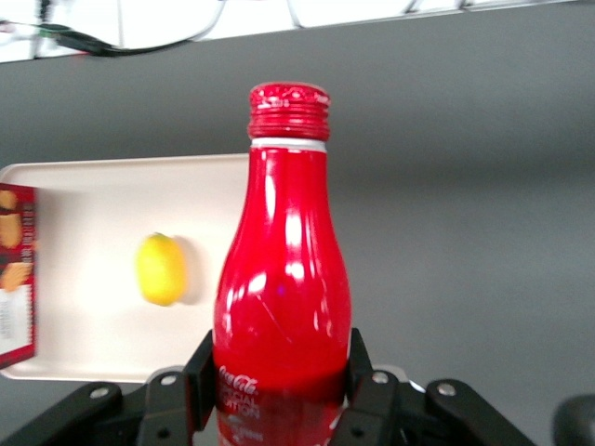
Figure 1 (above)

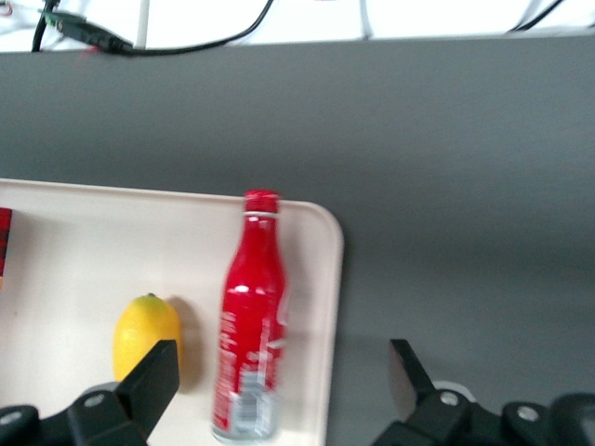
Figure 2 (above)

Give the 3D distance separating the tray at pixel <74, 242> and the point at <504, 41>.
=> The distance of the tray at pixel <74, 242> from the point at <504, 41> is about 17.0 in.
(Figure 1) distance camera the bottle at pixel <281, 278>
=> Seen from the camera, the bottle at pixel <281, 278> lies at a depth of 4.5 in.
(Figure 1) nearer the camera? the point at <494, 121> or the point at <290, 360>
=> In the depth comparison of the point at <494, 121> and the point at <290, 360>, the closer one is the point at <290, 360>.
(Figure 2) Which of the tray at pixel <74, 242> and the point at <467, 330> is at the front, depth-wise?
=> Of the two, the tray at pixel <74, 242> and the point at <467, 330>, the one nearest the camera is the point at <467, 330>.
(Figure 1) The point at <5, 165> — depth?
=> From the look of it, the point at <5, 165> is 17.9 in from the camera.
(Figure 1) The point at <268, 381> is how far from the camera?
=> From where the picture was taken, the point at <268, 381> is about 4.5 in away.
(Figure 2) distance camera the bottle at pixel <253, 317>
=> The camera sees the bottle at pixel <253, 317> at a depth of 10.4 in.
